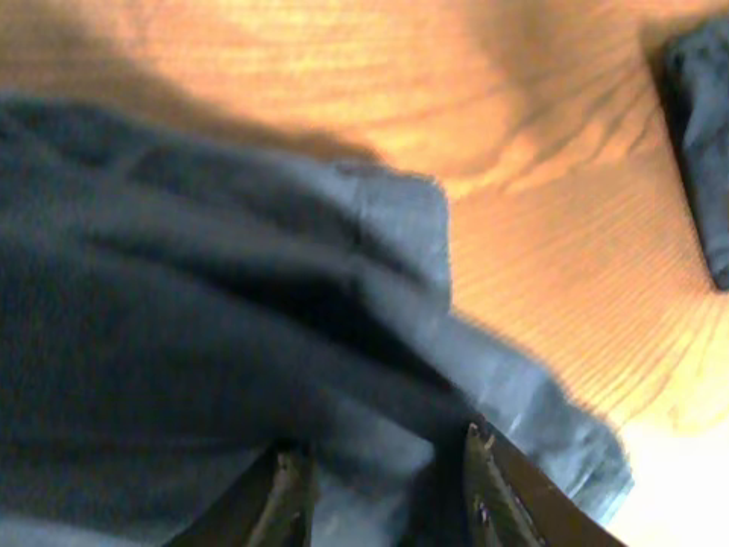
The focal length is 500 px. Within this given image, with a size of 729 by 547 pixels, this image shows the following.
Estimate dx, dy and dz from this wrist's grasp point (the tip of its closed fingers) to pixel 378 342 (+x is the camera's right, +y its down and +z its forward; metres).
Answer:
(0.001, -0.010, 0.074)

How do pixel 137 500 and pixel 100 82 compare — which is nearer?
pixel 137 500

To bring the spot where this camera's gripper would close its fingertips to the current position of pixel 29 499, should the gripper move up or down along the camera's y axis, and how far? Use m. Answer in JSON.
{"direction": "down", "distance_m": 0.022}

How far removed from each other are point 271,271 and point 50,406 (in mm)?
68

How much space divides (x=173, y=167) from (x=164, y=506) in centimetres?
10.0

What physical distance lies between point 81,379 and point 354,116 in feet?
0.521

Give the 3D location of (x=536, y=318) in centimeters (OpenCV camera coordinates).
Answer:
(9.9, 2.6, 27.9)

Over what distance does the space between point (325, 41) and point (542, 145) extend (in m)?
0.153

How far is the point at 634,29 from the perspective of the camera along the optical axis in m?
0.393

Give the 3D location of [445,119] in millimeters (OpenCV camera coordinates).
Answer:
(44, -83, 263)

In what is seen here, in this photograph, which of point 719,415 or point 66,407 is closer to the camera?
point 66,407

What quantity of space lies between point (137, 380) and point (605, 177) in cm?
32.1

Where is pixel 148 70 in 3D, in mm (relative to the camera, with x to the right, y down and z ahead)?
(-80, -75, 186)

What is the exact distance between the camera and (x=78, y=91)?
0.566 feet

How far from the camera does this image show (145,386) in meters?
0.136

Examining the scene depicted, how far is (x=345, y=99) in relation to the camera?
230mm

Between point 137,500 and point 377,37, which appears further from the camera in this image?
point 377,37

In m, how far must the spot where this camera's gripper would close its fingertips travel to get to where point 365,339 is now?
0.075

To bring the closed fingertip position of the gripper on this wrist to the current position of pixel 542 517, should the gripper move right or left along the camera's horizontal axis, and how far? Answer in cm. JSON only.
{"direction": "right", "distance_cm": 1.7}

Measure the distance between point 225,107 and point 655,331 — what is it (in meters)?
0.321

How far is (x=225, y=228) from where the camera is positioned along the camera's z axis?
15.8 cm

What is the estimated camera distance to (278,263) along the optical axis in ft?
0.523

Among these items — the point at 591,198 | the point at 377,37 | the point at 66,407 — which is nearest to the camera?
the point at 66,407

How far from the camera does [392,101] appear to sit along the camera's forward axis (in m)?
0.245

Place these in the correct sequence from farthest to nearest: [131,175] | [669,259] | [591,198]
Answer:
[669,259] > [591,198] > [131,175]

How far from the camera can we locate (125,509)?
0.132 m

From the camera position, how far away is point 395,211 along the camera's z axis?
18.9 centimetres
